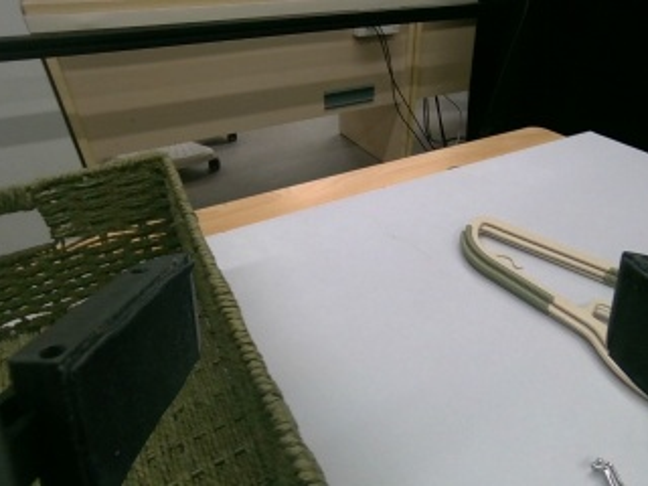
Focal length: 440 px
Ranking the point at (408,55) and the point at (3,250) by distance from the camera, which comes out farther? the point at (408,55)
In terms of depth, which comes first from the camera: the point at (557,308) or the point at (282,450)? the point at (282,450)
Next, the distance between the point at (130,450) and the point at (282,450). 8.4 cm
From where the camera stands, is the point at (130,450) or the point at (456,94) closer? the point at (130,450)
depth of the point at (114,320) 7.1 cm
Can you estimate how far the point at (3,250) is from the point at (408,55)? 145.5 cm
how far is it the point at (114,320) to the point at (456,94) 208.1 cm
